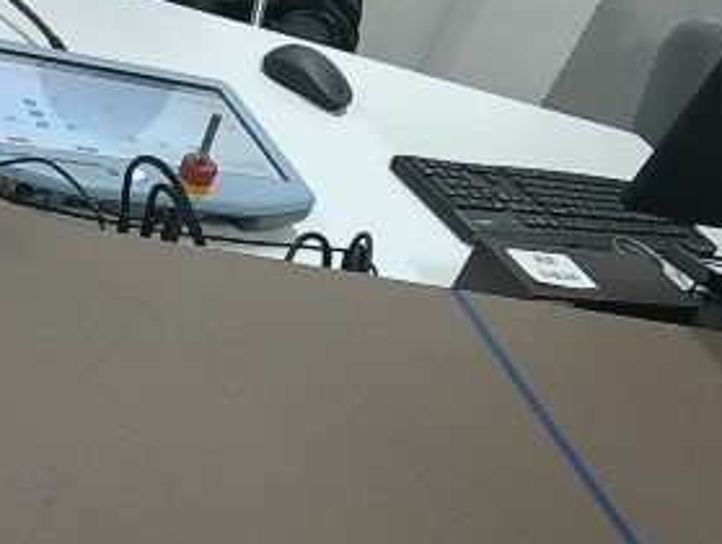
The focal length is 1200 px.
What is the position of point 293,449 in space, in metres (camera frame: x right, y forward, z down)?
(-0.033, 0.586, 0.087)

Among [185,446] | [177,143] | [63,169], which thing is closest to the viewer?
[185,446]

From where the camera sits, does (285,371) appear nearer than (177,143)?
Yes

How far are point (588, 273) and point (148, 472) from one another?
60.4cm

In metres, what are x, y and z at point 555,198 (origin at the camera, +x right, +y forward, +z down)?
(0.214, 1.328, -0.082)

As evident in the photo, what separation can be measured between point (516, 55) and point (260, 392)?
200.1cm

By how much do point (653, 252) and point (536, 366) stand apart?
0.475 metres

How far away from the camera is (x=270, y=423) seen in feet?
1.954

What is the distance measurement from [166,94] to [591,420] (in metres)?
0.521

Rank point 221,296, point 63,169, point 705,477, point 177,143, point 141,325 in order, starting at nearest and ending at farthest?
point 141,325 < point 221,296 < point 705,477 < point 63,169 < point 177,143

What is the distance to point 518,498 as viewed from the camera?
0.636 m

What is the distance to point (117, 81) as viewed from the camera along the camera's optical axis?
41.28 inches

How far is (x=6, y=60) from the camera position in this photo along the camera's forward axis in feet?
3.241

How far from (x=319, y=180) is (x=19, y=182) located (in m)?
0.348

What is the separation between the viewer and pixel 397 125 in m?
1.348

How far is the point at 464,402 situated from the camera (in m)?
0.695

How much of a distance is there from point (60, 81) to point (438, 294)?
40.4 cm

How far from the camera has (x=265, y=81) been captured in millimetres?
1282

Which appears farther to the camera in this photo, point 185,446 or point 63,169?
point 63,169

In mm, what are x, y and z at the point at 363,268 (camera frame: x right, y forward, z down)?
(2, 862, -3)

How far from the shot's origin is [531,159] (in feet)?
4.783

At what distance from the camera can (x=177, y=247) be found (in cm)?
69.6
